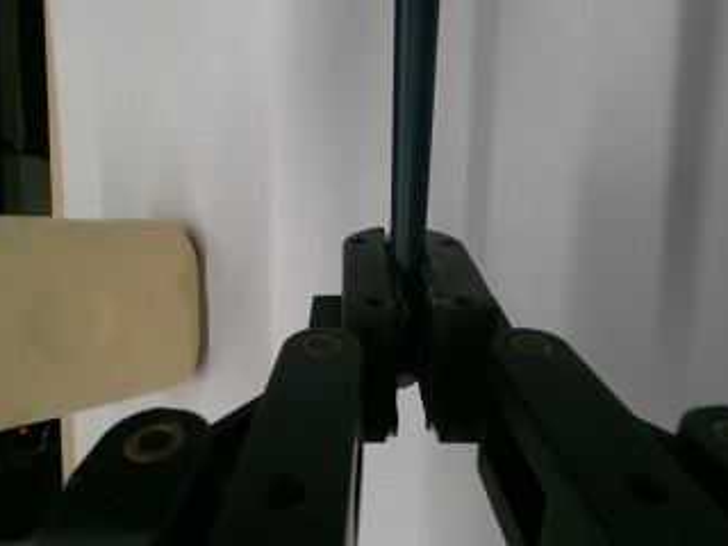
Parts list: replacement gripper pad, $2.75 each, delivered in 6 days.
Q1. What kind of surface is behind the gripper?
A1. Behind the gripper is a plain, whitish surface with soft shadows across it.

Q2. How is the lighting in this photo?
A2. Rather dim, with soft shadows

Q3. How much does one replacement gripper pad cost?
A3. One replacement gripper pad costs $2.75.

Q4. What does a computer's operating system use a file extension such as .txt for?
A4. Indicating the file's type

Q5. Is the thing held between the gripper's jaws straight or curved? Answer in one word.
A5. Straight

Q6. Please tell me whether the thin dark rod seen at (412, 137) or pixel (244, 396) is farther from the camera.
A6. For the thin dark rod seen at (412, 137) versus pixel (244, 396), the deeper object is pixel (244, 396).

